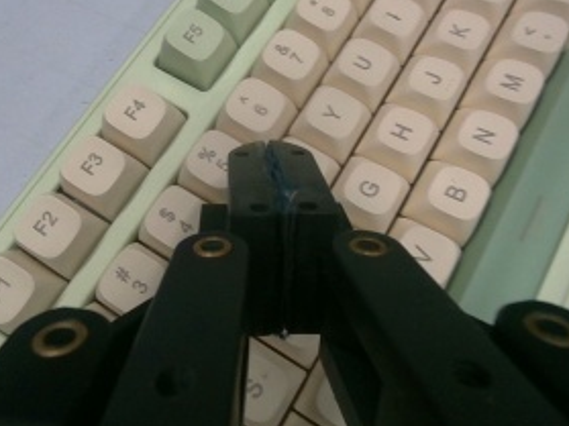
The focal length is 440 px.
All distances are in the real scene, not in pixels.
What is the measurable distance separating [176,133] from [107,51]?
75mm

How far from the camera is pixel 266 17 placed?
136mm

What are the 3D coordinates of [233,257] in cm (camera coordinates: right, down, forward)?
(-0.9, 0.7, 7.3)

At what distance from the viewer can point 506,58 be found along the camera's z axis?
0.431 feet

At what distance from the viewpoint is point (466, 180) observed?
117mm

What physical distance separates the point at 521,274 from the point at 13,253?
124mm

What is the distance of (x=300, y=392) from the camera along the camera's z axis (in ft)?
0.34

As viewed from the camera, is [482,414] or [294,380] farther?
[294,380]

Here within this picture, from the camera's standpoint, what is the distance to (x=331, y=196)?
0.09 meters

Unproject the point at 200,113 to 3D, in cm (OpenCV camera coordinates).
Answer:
(-2.4, -2.9, 12.6)

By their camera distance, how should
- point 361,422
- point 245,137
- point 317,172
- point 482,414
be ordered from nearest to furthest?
point 482,414
point 361,422
point 317,172
point 245,137

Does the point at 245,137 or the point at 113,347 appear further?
the point at 245,137

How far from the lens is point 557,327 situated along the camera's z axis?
0.07 m

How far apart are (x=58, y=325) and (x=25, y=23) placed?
170 millimetres

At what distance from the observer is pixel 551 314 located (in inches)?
2.67

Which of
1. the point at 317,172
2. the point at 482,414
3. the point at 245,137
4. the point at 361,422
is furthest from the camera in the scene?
the point at 245,137

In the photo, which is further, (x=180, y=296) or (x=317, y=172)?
(x=317, y=172)

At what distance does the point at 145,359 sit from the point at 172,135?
81 mm

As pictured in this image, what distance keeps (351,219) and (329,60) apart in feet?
0.16

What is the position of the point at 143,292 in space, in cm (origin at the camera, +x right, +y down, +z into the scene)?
(-3.4, 1.9, 10.5)

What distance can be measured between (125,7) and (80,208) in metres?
0.11

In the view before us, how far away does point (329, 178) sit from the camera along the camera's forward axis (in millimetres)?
119

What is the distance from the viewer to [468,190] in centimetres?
11.6
